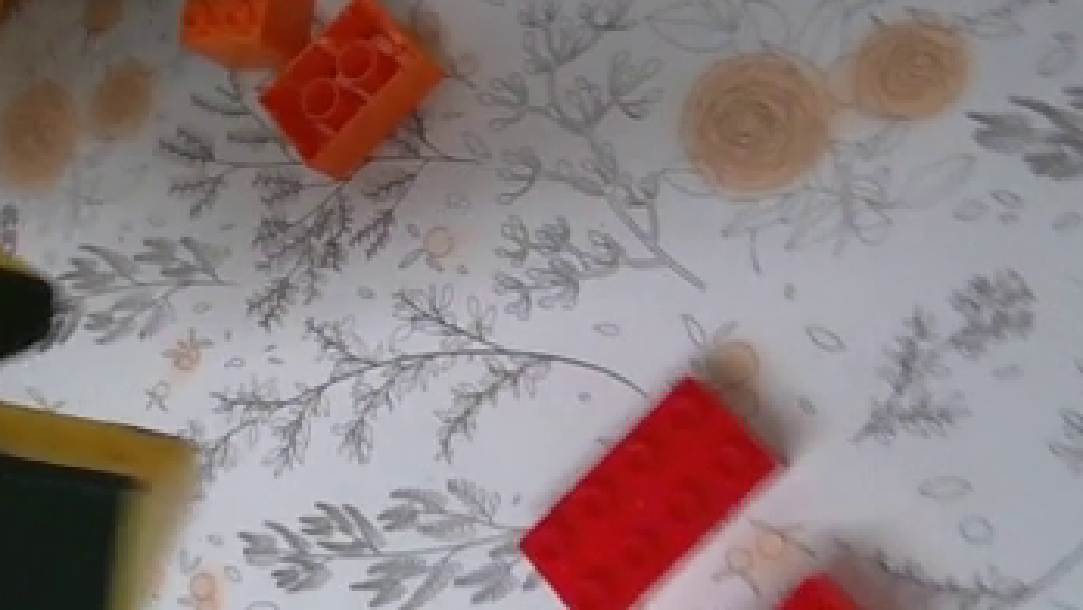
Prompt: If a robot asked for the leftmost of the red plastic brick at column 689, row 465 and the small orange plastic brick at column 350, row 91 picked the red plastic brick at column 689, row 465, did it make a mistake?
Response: Yes

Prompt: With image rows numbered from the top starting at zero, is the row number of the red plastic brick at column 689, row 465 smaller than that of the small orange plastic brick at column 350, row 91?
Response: No

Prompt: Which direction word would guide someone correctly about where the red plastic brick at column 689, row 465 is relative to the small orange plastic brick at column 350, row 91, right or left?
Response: Right

